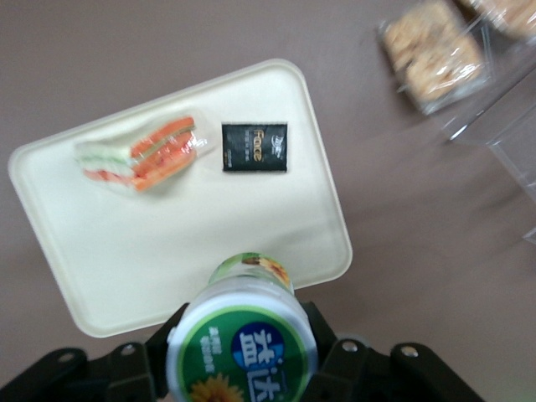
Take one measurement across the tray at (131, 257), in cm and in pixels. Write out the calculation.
Actual size ≈ 39.0 cm
Edge pixels: (46, 258), (327, 160)
Size in the image = √((327 - 46)² + (258 - 160)²) = 298 px
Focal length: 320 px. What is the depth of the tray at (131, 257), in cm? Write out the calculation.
Distance = focal length × actual size / size in the image = 320 × 39.0 / 298 = 41.9 cm
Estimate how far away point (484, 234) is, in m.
0.38
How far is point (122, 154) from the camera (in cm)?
29.7
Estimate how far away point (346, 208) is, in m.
0.39
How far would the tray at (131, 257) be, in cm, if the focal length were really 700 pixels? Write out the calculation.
Distance = focal length × actual size / size in the image = 700 × 39.0 / 298 = 91.6 cm
